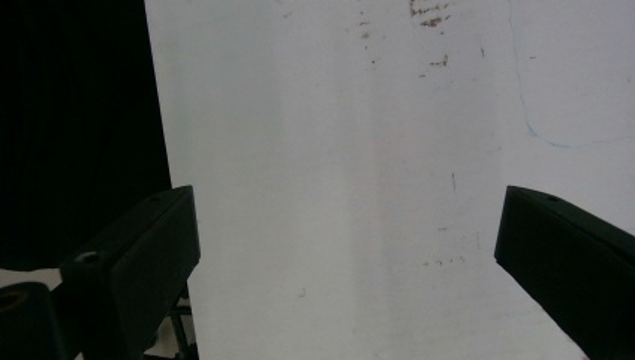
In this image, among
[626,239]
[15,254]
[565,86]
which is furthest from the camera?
[15,254]

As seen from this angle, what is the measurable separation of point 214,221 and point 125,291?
0.224 meters

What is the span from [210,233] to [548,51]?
12.35 inches

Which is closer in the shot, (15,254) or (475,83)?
(475,83)

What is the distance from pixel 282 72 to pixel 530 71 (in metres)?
0.200

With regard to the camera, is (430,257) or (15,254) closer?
(430,257)

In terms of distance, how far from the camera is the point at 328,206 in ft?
0.891

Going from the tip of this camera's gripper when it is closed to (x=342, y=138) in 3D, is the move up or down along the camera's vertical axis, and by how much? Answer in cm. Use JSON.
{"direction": "up", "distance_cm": 4.3}

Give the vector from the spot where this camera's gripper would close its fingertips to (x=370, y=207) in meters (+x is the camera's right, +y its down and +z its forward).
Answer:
(0.036, 0.014, 0.157)

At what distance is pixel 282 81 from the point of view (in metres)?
0.271

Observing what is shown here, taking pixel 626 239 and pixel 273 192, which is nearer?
pixel 626 239

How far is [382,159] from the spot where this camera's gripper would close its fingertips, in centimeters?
16.4

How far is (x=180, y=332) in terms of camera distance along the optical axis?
2.965 feet

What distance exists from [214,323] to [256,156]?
5.89 inches

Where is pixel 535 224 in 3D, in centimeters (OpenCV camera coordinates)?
(5.6, 1.1, 8.2)

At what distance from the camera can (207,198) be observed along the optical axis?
10.98 inches

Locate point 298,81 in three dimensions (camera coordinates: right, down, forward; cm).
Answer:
(-1.4, -8.2, 27.0)

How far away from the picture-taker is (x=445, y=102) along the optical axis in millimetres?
263

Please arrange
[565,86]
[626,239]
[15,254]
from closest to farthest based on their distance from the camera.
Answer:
[626,239]
[565,86]
[15,254]

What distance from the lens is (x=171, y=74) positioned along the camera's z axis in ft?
0.912

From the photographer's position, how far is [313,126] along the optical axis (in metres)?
0.271

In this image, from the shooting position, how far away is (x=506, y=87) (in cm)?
25.9

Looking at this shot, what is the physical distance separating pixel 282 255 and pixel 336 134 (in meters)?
0.112

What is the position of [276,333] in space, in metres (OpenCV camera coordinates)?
(-0.034, 0.131, 0.278)

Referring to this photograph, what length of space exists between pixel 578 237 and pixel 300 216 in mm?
216

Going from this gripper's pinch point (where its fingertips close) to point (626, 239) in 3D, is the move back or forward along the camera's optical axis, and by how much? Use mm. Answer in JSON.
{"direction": "back", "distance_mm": 45}

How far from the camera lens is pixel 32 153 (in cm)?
35.6
